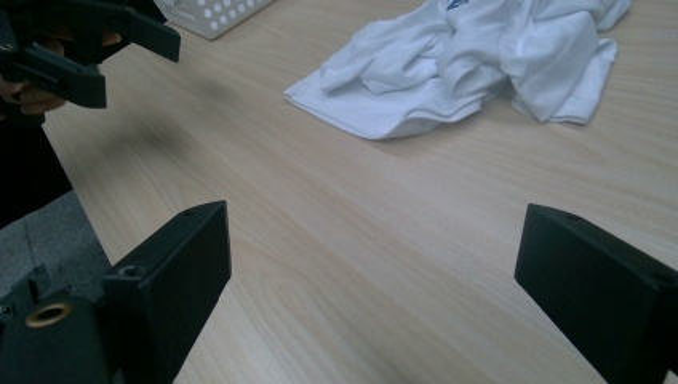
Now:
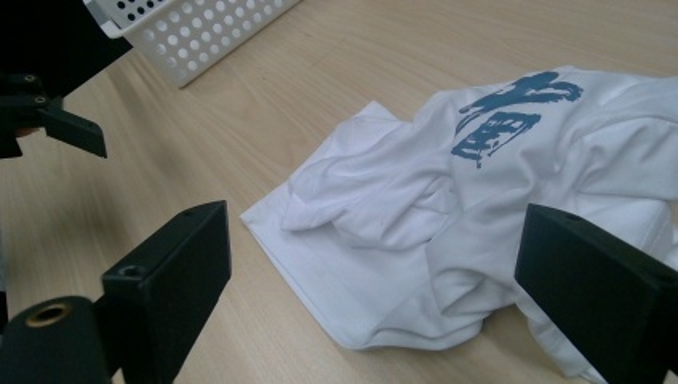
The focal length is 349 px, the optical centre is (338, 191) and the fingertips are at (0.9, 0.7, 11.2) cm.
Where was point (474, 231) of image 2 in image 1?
[470, 31]
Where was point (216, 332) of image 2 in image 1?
[274, 160]
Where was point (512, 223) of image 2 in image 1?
[494, 25]
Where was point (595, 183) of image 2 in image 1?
[545, 8]
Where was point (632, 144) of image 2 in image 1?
out of view
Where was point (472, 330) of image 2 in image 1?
[475, 105]
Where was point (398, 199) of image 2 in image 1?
[411, 48]
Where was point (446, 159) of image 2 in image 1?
[444, 16]
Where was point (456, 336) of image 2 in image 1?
[464, 111]
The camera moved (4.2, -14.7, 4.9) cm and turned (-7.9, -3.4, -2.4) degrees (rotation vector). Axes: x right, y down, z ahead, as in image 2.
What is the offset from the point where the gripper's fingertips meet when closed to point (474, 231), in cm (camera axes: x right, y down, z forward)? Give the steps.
Same point in image 1: (470, 31)
Lens distortion: small
With the camera's turn undone = (470, 31) rotated by (7.9, 3.4, 2.4) degrees = (514, -30)
Parallax in y = -30 - 231 = -261 px
Pixels from centre = -30 - 191 = -221 px
Depth = (focal length * move down - pixels from centre * move ahead) / parallax = (349 * (-14.7) - (-221) * 4.9) / (-261) = (-5130.3 - (-1082.9)) / (-261) = -4047.4 / (-261) = 15.5 cm
Right of the camera = (x - centre x) * depth / focal length = (474 - 338) * 15.5 / 349 = 6.0 cm
Down from the camera = (y - centre y) * depth / focal length = (231 - 191) * 15.5 / 349 = 1.8 cm
From the fingertips = (right, down, depth) - fingertips = (6.0, 1.8, 15.5) - (0.9, 0.7, 11.2) = (5.1, 1.1, 4.3) cm
Is that point where the fingertips would close? no
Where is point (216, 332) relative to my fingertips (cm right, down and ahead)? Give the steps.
Same point in image 1: (274, 160)
Lens distortion: small
With the camera's turn undone = (274, 160) rotated by (7.9, 3.4, 2.4) degrees = (296, 109)
Parallax in y = 109 - 332 = -223 px
Pixels from centre = 109 - 191 = -82 px
Depth = (focal length * move down - pixels from centre * move ahead) / parallax = (349 * (-14.7) - (-82) * 4.9) / (-223) = (-5130.3 - (-401.8)) / (-223) = -4728.5 / (-223) = 21.2 cm
Right of the camera = (x - centre x) * depth / focal length = (216 - 338) * 21.2 / 349 = -7.4 cm
Down from the camera = (y - centre y) * depth / focal length = (332 - 191) * 21.2 / 349 = 8.6 cm
From the fingertips = (right, down, depth) - fingertips = (-7.4, 8.6, 21.2) - (0.9, 0.7, 11.2) = (-8.3, 7.9, 10.0) cm
Is that point where the fingertips would close? no
